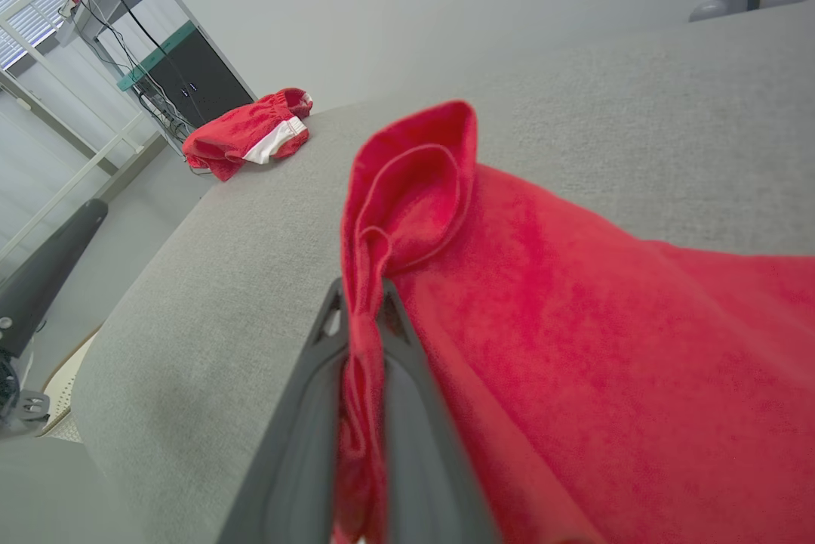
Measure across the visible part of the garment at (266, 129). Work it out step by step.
Actual size ≈ 19.7 cm
Opposite edges: (188, 162), (309, 112)
Size in the image = √((309 − 188)² + (162 − 112)²) = 131 px
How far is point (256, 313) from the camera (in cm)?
28.7
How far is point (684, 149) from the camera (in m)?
0.183
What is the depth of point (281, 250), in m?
0.321
